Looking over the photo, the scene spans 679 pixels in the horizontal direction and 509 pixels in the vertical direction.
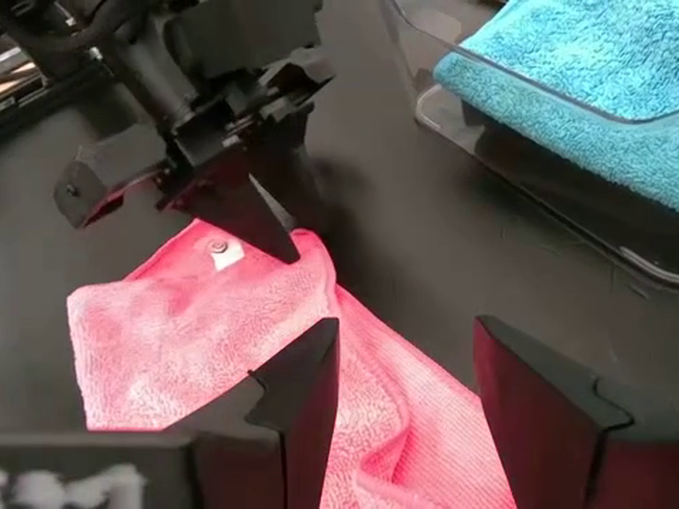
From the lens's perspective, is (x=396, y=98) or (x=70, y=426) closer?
(x=70, y=426)

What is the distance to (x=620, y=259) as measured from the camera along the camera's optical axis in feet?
0.743

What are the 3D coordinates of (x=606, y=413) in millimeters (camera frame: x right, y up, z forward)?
(36, -22, 60)

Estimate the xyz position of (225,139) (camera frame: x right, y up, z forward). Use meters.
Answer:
(-0.059, 0.060, 0.240)

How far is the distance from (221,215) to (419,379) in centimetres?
14.3

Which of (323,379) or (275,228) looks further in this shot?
(275,228)

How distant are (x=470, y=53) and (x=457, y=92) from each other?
0.039 m

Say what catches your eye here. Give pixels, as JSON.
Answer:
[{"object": "clear plastic bin", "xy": [642, 255]}]

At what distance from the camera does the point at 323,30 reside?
0.472 m

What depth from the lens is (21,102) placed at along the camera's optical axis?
0.521m

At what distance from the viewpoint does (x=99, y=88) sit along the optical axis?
0.535 metres

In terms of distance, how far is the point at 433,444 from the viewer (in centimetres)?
20.0

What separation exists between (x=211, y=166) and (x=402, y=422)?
15.5 centimetres

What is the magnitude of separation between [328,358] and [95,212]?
0.174 m

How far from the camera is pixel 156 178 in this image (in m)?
0.247

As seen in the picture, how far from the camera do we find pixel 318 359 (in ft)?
0.261

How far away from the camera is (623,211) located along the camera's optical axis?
241mm

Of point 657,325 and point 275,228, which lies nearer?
point 657,325
